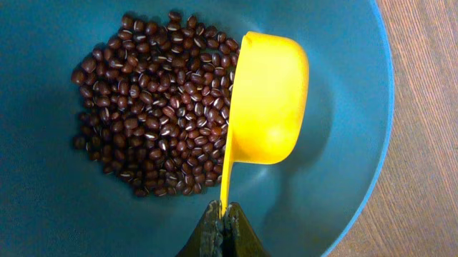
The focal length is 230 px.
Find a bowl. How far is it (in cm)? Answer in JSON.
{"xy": [74, 214], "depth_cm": 11.2}
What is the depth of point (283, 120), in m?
0.101
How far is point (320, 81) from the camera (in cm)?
12.4
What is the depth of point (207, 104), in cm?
14.4
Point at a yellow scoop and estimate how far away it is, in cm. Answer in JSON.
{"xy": [270, 81], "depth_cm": 10.0}
